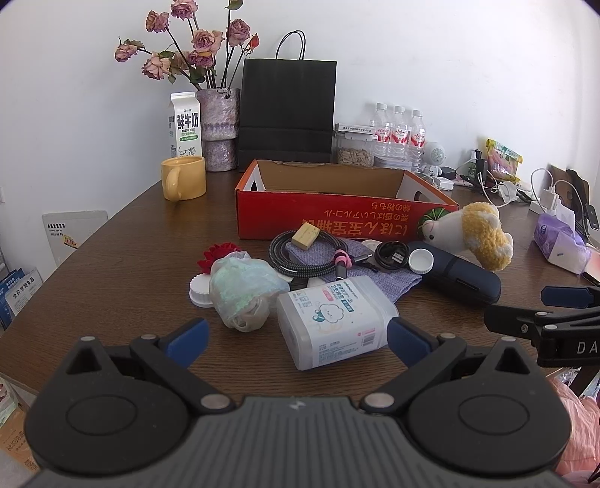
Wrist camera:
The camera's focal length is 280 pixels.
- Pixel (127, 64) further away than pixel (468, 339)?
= Yes
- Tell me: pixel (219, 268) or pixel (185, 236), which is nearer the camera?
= pixel (219, 268)
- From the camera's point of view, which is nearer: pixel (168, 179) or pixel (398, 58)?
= pixel (168, 179)
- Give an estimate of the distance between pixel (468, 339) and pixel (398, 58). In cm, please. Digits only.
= 85.5
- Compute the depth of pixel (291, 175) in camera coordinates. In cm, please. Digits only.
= 56.5
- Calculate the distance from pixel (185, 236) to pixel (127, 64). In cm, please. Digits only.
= 76.3
